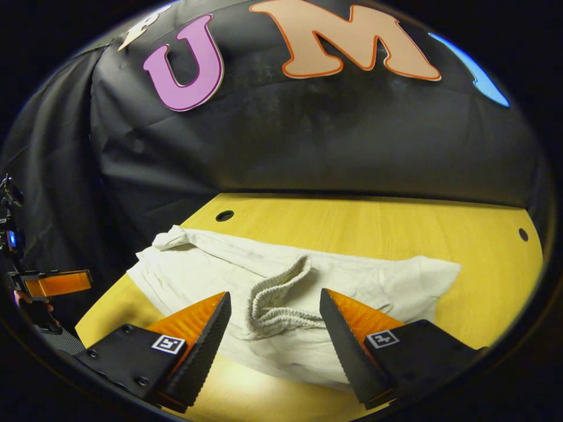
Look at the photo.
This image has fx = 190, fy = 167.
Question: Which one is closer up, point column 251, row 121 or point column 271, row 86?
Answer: Point column 271, row 86

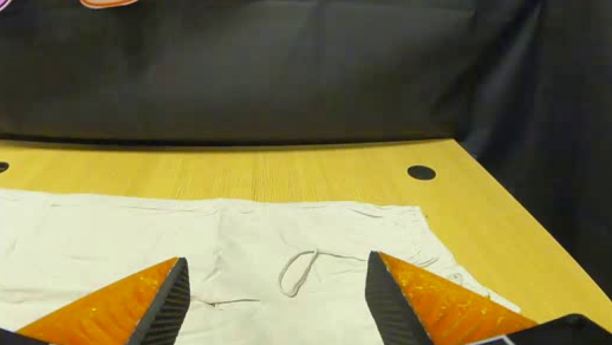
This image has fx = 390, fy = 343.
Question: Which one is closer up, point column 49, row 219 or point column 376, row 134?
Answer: Point column 49, row 219

